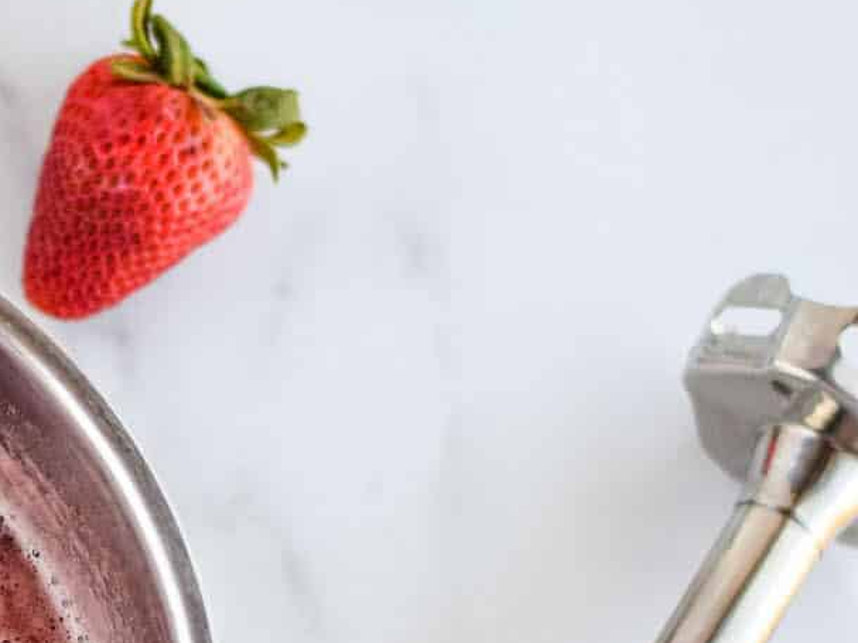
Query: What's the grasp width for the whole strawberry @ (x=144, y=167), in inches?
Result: Approximately 1.4 in.
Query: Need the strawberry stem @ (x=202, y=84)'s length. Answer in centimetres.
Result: Approximately 3.6 cm.
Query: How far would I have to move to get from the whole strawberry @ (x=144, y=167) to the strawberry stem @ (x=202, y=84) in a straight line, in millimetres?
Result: Approximately 22 mm.
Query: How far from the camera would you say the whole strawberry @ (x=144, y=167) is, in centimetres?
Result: Approximately 66.2 cm.
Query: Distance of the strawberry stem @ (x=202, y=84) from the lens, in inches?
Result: Approximately 26.5 in.
